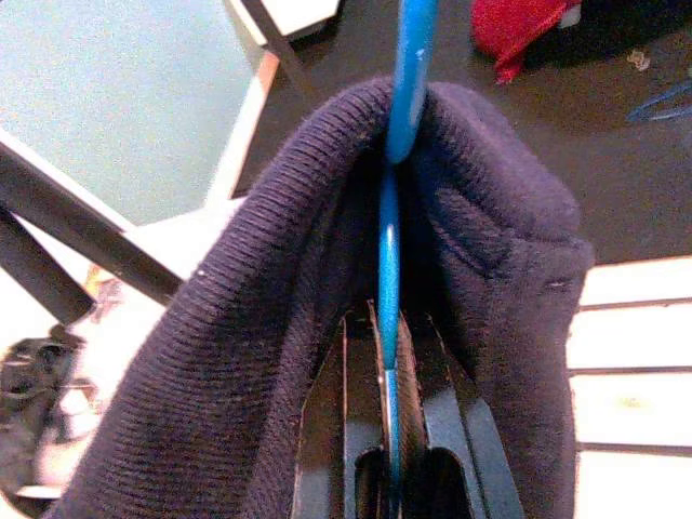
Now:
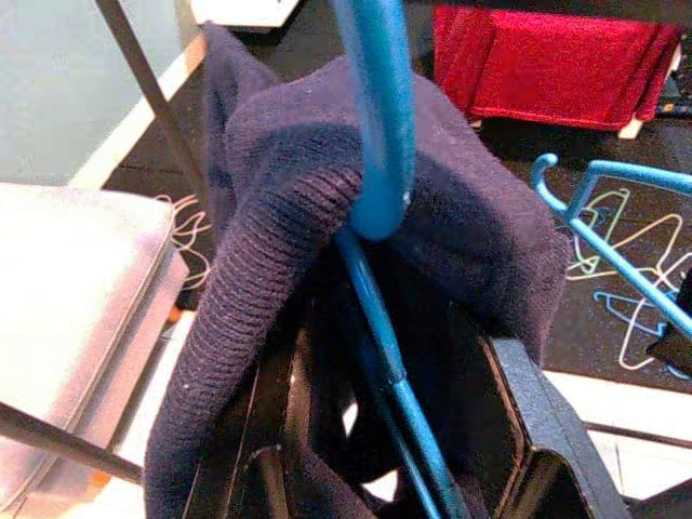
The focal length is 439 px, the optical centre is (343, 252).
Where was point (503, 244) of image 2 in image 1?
moved
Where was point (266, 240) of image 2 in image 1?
moved
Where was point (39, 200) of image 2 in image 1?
[189, 223]
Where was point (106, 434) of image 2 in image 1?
hidden
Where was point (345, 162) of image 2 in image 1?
moved
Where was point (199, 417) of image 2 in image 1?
on the gripper
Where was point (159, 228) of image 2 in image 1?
hidden
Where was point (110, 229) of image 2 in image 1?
hidden
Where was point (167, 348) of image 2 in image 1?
hidden
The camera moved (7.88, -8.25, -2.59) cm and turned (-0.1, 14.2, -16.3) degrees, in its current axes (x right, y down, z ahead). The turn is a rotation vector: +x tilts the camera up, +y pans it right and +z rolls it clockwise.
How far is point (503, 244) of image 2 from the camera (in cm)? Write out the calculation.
Same point in image 1: it moved, so can't triangulate
Estimated depth ≈ 7.8 cm
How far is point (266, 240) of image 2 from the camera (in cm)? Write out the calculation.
Same point in image 1: it moved, so can't triangulate
Estimated depth ≈ 6.5 cm
